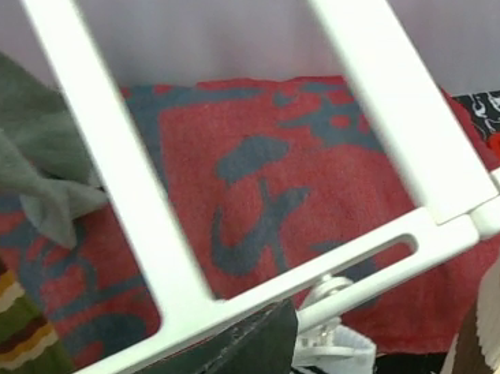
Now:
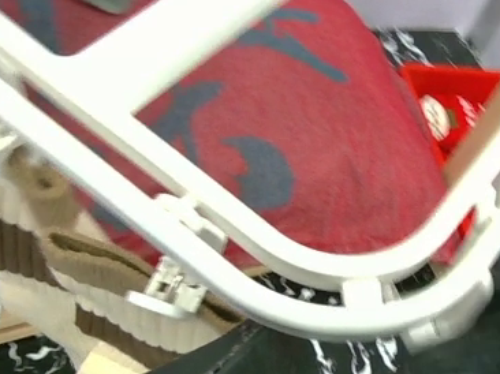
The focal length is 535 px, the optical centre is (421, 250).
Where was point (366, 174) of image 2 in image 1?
[455, 265]
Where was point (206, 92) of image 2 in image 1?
[294, 199]
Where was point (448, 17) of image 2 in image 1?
out of view
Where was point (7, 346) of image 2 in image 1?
out of view
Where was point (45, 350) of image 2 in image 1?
out of view
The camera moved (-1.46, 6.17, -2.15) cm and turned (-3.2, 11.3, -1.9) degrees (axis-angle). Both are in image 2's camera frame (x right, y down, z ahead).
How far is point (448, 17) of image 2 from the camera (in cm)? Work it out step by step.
Same point in image 1: out of view, so can't triangulate
Depth by eye ≈ 92.0 cm
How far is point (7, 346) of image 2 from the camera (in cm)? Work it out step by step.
Same point in image 1: out of view, so can't triangulate
Depth by eye ≈ 45.3 cm
